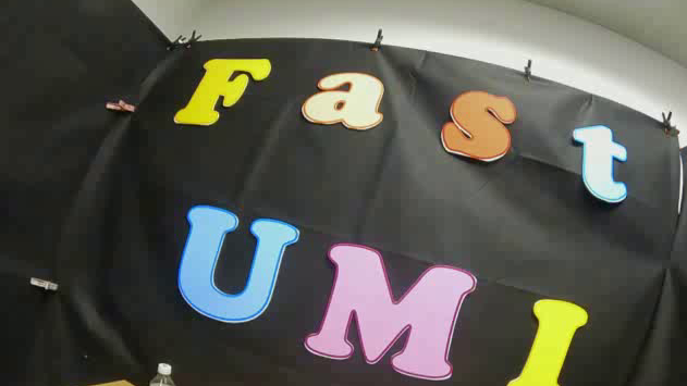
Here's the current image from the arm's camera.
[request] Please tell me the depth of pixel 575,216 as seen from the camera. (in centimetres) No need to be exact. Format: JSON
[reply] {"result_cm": 78}
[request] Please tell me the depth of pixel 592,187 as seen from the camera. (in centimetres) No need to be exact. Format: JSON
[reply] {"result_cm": 82}
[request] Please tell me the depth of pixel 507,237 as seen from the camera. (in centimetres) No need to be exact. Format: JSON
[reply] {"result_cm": 79}
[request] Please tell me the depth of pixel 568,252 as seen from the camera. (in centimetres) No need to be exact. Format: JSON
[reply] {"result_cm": 75}
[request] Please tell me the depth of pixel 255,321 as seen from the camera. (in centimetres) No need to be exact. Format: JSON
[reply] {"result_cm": 79}
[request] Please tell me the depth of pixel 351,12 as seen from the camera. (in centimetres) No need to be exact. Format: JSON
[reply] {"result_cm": 131}
